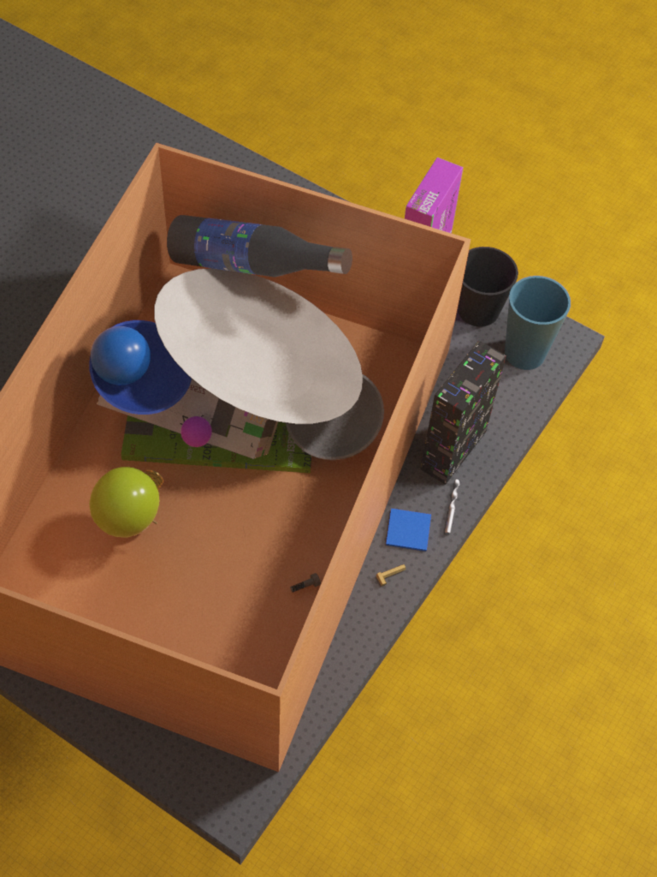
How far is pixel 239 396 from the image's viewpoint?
1471 mm

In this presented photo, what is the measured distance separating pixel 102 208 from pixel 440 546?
0.685m

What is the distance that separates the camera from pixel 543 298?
165.1cm

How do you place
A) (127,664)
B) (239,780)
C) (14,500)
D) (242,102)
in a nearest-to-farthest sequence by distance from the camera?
1. (127,664)
2. (239,780)
3. (14,500)
4. (242,102)

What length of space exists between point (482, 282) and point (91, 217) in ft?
1.789

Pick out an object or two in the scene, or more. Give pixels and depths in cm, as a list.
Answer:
- tile (408, 529): 155.0 cm

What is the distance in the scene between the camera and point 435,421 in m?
1.500

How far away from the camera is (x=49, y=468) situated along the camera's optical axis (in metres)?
1.570

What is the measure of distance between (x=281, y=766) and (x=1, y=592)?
36.2 centimetres

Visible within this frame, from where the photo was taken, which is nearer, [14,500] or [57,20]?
[14,500]

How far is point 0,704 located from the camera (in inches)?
85.56

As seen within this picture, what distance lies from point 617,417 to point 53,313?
1402 millimetres

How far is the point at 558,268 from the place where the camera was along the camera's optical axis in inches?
107.32

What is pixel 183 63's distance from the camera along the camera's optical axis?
118.51 inches

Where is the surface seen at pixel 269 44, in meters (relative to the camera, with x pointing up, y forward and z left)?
(0.924, 3.055, 0.138)

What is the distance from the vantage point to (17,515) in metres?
1.520

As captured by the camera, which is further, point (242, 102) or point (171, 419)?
point (242, 102)

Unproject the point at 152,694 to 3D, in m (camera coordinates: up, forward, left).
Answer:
(-0.262, 1.333, 0.180)
